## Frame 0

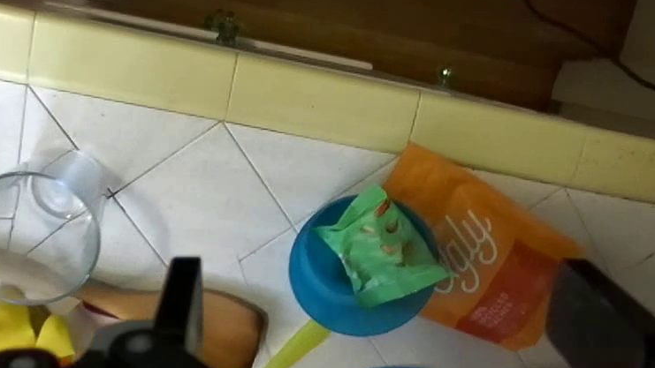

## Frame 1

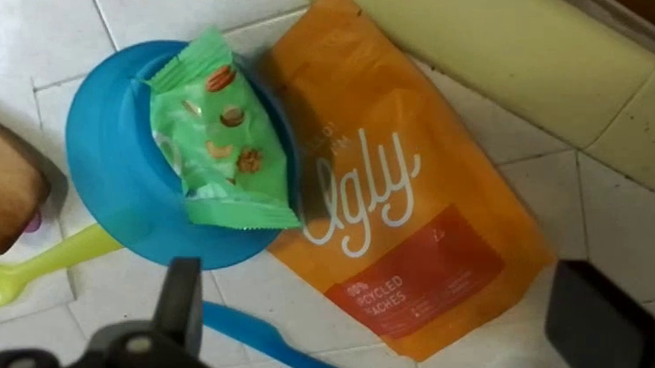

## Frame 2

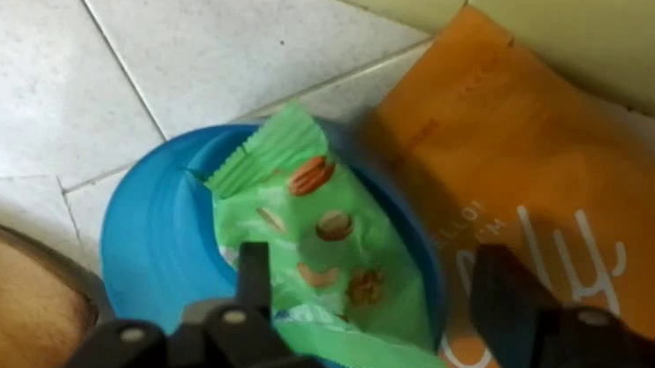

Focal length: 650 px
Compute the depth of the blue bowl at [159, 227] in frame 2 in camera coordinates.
9.7 inches, roughly.

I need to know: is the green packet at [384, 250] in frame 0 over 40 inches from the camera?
No.

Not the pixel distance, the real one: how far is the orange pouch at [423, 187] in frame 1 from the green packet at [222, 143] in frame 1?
It comes to 4.2 inches.

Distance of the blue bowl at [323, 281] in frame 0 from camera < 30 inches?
Yes.

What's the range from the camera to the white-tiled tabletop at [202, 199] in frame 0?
The white-tiled tabletop at [202, 199] in frame 0 sits about 21.1 inches away.

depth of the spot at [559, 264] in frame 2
Around 9.2 inches.

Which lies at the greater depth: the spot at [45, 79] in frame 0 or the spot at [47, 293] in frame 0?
The spot at [45, 79] in frame 0 is more distant.

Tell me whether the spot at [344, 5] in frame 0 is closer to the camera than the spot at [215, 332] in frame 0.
No.

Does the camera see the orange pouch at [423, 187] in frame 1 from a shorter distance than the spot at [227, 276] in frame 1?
Yes.

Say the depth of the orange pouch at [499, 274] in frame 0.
Roughly 22.2 inches.

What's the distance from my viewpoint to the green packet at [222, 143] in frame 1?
Estimated at 11.6 inches.

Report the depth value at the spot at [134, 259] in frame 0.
It's 21.1 inches away.

